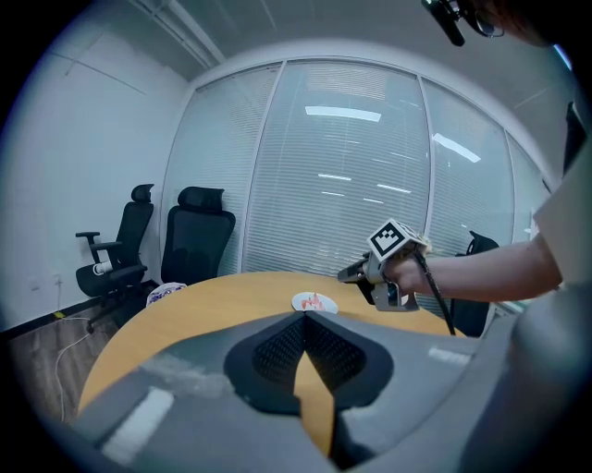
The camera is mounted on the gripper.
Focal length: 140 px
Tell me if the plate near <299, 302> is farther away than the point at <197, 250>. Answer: No
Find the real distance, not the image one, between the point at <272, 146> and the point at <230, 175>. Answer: Around 14 inches.
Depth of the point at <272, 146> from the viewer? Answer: It's about 31 inches away.
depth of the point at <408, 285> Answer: 8 inches or so.
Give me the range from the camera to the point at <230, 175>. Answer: Looks like 34 inches.
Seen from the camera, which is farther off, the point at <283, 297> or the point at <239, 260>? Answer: My answer is the point at <239, 260>.
